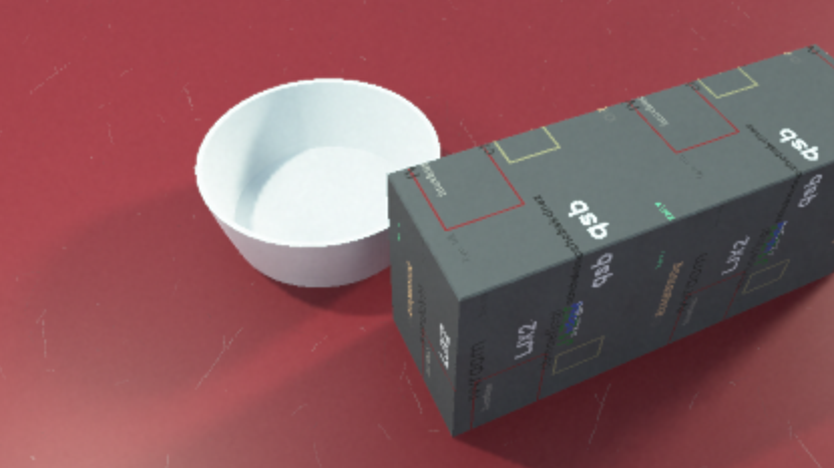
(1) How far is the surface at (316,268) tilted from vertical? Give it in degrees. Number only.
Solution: 13
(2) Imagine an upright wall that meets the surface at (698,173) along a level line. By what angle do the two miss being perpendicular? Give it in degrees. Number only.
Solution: 0
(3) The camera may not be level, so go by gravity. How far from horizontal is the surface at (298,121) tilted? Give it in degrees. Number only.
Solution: 77
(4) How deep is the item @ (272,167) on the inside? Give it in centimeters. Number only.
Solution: 4.2
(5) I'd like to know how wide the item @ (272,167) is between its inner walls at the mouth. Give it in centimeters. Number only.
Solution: 11.9
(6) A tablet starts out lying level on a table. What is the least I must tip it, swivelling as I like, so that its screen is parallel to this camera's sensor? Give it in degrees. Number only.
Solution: 41
